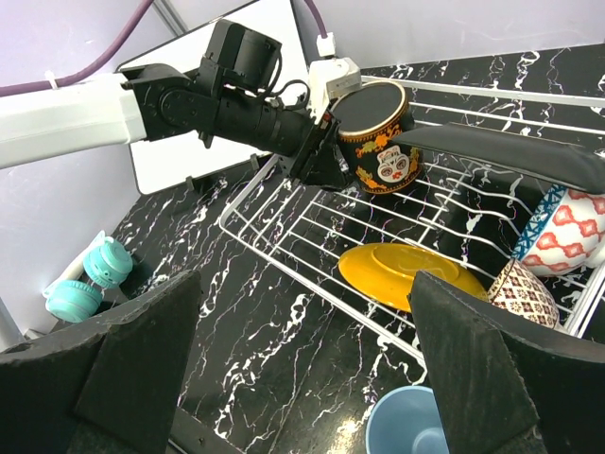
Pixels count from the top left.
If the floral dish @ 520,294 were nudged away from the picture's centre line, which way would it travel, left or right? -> Right
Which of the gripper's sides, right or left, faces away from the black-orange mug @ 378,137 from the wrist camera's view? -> Left
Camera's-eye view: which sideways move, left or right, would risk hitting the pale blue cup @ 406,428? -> Right
